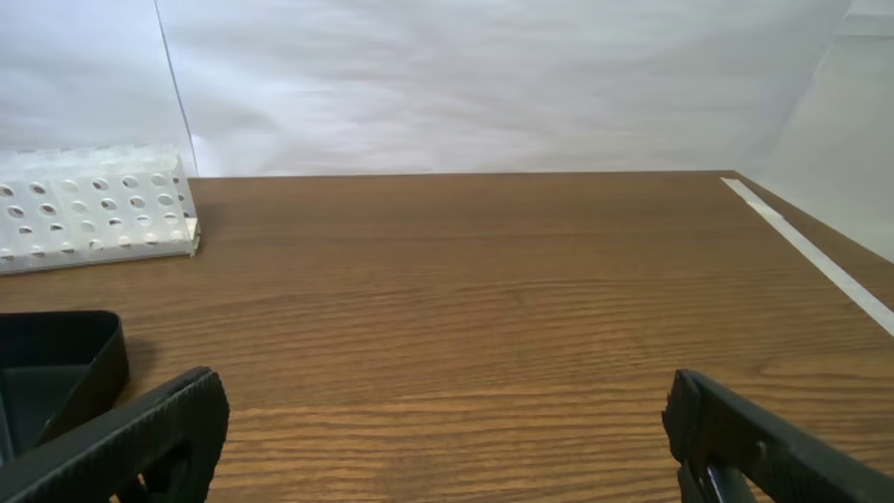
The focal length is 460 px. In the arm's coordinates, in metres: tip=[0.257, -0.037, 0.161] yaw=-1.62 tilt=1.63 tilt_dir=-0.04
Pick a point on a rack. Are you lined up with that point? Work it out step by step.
Rack: at (92, 207)
Spot straight below the gripper: below the picture
Error right in the picture: about -0.324 m
Error up in the picture: about 0.268 m
Picture right, in the arm's axes = (cos(yaw), sin(yaw)) = (cos(-1.62), sin(-1.62)) = (-0.049, -0.999)
Picture up, in the arm's axes = (-sin(yaw), cos(yaw)) = (0.999, -0.049)
Move = error right * picture right + error up * picture up = -0.324 * (-0.049, -0.999) + 0.268 * (0.999, -0.049) = (0.284, 0.311) m
Target = tip + move = (0.257, -0.037) + (0.284, 0.311) = (0.541, 0.274) m
Distance to move = sqrt(0.284^2 + 0.311^2) = 0.421 m
Lined up (within 0.02 m)? 0.421 >= 0.02, so no
